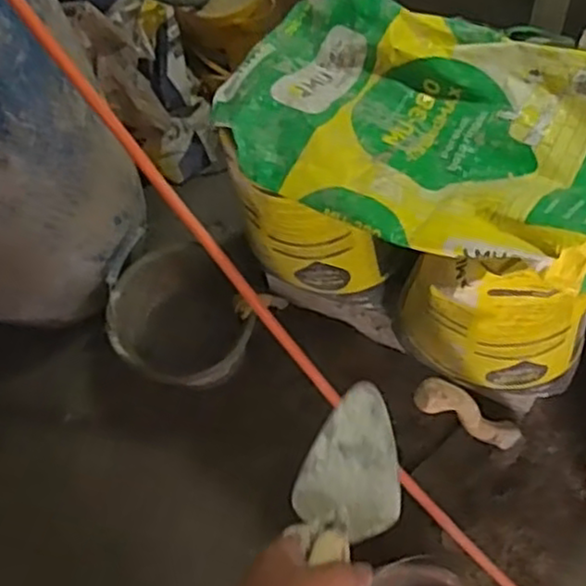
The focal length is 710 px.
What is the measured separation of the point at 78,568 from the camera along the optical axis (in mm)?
1487

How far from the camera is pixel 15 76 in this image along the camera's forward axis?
3.432 feet

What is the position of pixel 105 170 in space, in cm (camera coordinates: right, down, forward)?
(-33.4, -22.3, 130.5)

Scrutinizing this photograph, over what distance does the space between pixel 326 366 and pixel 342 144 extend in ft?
2.192

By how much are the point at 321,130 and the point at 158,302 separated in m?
0.745

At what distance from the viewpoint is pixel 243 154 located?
0.993m

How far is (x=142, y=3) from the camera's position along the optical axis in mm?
1467

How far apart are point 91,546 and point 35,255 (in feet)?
2.056

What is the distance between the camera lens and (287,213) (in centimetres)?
111.4

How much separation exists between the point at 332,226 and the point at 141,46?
0.643 metres

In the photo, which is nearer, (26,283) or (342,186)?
(342,186)

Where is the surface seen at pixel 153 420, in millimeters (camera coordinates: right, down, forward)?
(-289, 266, 1524)

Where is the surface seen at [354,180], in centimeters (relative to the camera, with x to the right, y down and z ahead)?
(8.2, -14.9, 92.6)

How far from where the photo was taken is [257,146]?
100.3cm

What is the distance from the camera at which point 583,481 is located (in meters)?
1.316

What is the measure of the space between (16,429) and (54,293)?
35.6 centimetres

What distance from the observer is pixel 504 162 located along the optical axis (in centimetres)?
94.7

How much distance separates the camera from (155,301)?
5.190 ft

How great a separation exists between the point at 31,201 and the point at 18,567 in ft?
2.566
